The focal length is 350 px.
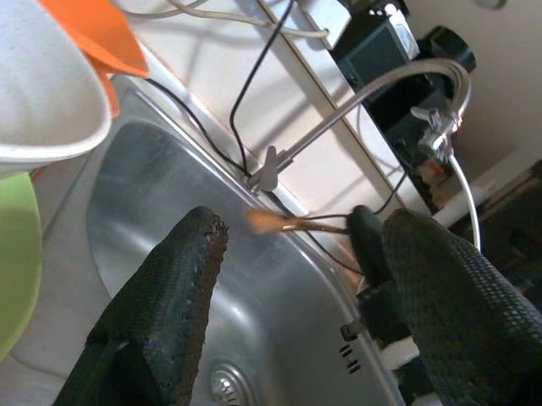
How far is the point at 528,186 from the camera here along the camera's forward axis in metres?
0.565

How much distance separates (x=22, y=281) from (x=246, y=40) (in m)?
0.471

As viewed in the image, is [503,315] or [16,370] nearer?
[503,315]

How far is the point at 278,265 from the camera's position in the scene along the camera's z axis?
2.021 ft

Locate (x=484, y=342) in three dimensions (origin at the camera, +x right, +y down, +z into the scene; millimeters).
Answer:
(37, 24, 60)

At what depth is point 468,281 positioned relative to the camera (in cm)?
6.7

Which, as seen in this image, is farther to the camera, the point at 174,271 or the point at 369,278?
the point at 369,278

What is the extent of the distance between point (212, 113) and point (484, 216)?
500mm

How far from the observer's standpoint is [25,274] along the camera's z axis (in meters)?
0.143

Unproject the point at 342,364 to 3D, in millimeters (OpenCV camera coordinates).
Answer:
(107, 257, 540)

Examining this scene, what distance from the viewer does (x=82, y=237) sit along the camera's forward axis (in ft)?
0.629

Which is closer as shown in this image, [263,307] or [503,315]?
[503,315]

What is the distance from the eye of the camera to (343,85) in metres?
0.557

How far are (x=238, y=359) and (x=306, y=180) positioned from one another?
13.72 inches

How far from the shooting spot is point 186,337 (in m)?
0.066

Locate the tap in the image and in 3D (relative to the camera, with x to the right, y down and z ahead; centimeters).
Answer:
(373, 85), at (15.2, -18.5, 52.8)

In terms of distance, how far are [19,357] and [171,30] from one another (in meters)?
0.472

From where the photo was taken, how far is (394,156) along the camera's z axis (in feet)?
2.126
